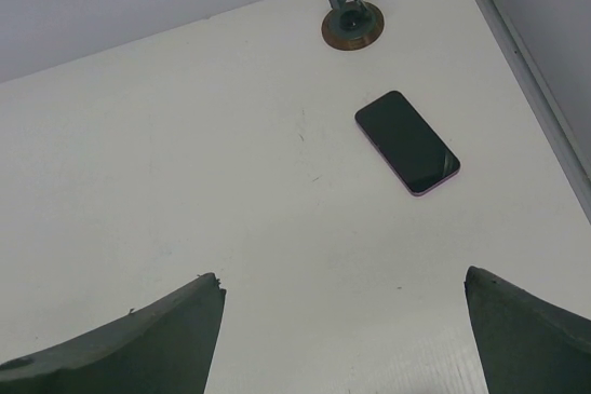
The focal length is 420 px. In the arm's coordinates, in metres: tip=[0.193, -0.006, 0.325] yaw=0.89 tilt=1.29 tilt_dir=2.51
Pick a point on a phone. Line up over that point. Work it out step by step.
Phone: pixel (406, 141)
Going straight down, the gripper lands at: (393, 362)
Error right in the picture ≈ 0.027 m
Error up in the picture ≈ 0.262 m
Picture right, in the arm's axes = (cos(yaw), sin(yaw)) = (cos(0.89), sin(0.89)) = (0.629, 0.777)
Picture up, in the arm's axes = (-sin(yaw), cos(yaw)) = (-0.777, 0.629)
Move = error right × picture right + error up × picture up = 0.027 × (0.629, 0.777) + 0.262 × (-0.777, 0.629) = (-0.187, 0.186) m
Target = tip + move = (0.193, -0.006) + (-0.187, 0.186) = (0.006, 0.180) m
Length of the move = √((-0.187)² + 0.186²) = 0.264 m
Already lined up (within 0.02 m)? 0.264 ≥ 0.02, so no
